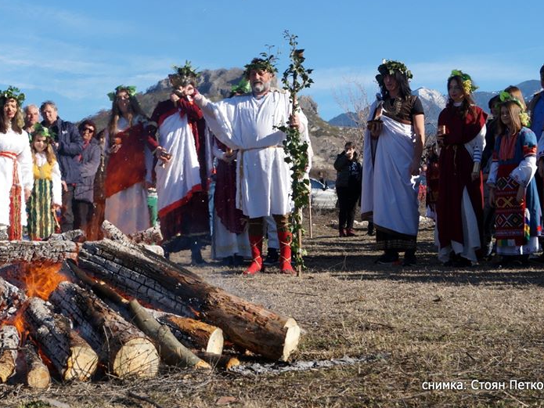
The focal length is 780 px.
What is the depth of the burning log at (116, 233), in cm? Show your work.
Endpoints: (102, 223), (130, 242)
True size: about 24.5 cm
Size in the image = sqrt((130 - 102)^2 + (242 - 223)^2) = 34 px
Depth = focal length * true size / size in the image = 780 * 24.5 / 34 = 562.1 cm
